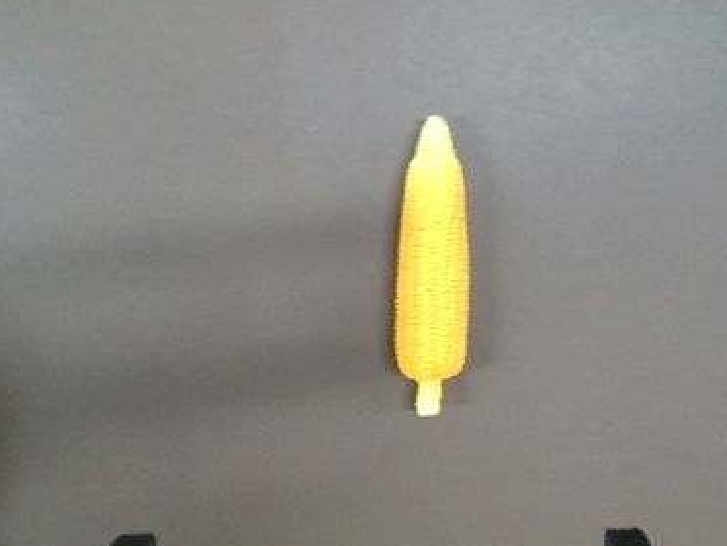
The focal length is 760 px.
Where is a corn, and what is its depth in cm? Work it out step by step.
Location: (432, 265)
Opposite edges: (427, 416), (440, 118)
Apparent span = √((440 - 427)² + (416 - 118)²) = 298 px
Actual span ≈ 21.2 cm
Distance from the camera = focal length × actual span / apparent span = 760 × 21.2 / 298 = 54.1 cm
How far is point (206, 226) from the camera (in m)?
0.545
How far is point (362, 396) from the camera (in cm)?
56.9
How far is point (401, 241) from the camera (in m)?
0.521
